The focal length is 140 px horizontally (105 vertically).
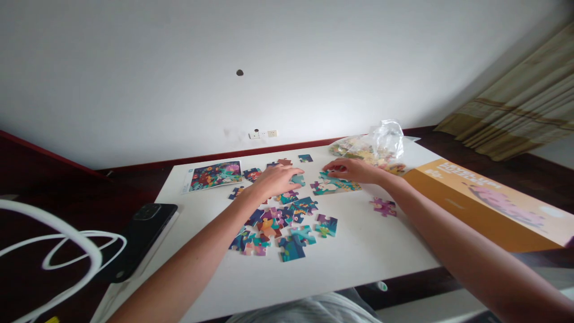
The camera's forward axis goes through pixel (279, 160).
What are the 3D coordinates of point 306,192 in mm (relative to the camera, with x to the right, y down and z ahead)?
(74, 114, 376)

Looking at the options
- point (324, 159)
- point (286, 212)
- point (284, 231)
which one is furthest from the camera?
point (324, 159)

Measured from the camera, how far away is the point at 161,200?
0.394 meters

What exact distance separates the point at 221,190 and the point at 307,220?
0.829 feet

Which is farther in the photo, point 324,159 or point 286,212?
point 324,159

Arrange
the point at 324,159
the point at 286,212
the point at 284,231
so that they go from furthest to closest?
the point at 324,159 → the point at 286,212 → the point at 284,231

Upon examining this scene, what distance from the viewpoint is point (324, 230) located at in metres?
0.301

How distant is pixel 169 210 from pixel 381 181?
492 mm

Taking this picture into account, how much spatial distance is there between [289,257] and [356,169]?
286mm

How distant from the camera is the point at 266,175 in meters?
0.324

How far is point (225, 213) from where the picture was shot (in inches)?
10.41

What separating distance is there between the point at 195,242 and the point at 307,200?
0.827 feet

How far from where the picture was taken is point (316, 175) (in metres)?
0.423

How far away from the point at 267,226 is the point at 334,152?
371 mm

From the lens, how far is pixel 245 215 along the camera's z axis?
26.5 cm

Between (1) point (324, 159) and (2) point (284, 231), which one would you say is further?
(1) point (324, 159)

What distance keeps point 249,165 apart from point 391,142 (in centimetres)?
47.2

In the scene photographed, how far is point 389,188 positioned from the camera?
299 millimetres

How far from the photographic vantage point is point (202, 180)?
0.437 m

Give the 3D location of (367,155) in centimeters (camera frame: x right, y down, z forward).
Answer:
(26.6, -2.2, 41.9)

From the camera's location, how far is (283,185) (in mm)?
325

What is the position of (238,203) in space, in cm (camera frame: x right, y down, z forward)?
(-8.0, 10.9, 27.1)
